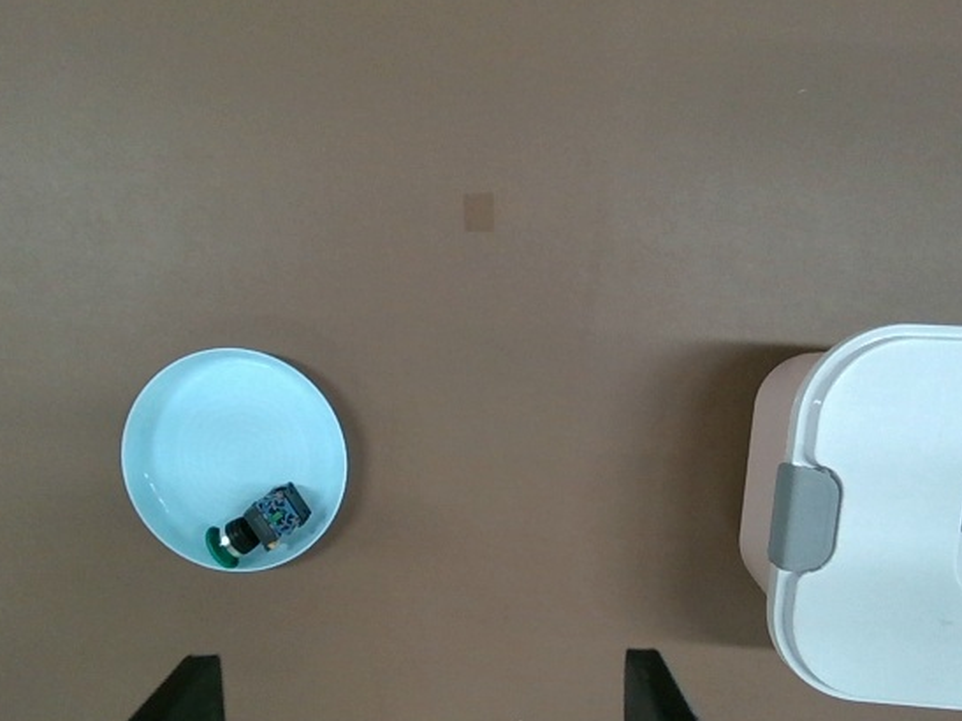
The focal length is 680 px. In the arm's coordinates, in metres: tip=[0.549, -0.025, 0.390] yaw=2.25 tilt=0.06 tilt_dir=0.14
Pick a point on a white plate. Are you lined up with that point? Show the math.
White plate: at (229, 426)
Spot straight below the gripper: (474, 416)
Offset right in the image: about -0.202 m
Offset up in the image: about -0.004 m
Image right, in the arm's axes = (cos(yaw), sin(yaw)) = (cos(2.25), sin(2.25)) = (-0.628, 0.778)
Image up, in the arm's axes = (-sin(yaw), cos(yaw)) = (-0.778, -0.628)
Move = offset right * image right + offset up * image up = -0.202 * (-0.628, 0.778) + (-0.004) * (-0.778, -0.628) = (0.130, -0.155) m
Goal = tip + move = (0.549, -0.025) + (0.130, -0.155) = (0.679, -0.180) m
Distance to move = sqrt(0.130^2 + (-0.155)^2) = 0.202 m
Lined up (within 0.02 m)? 0.202 >= 0.02, so no
